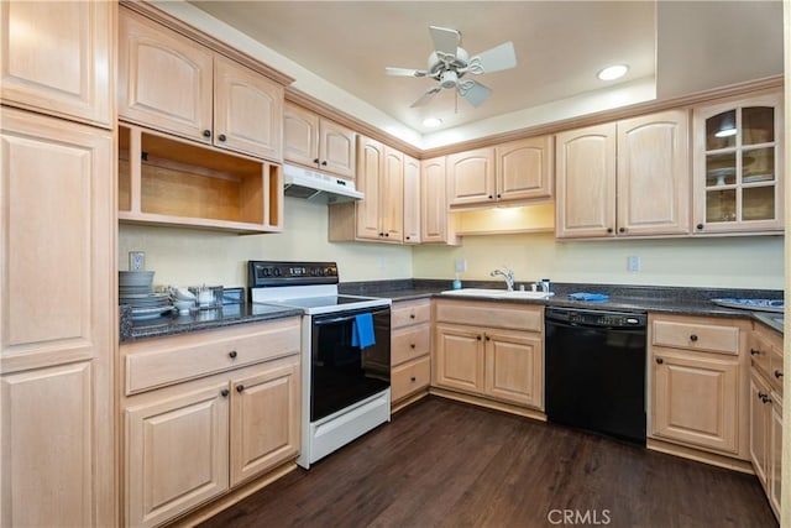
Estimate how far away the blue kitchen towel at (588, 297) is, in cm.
278.7
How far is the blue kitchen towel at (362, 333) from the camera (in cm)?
236.7
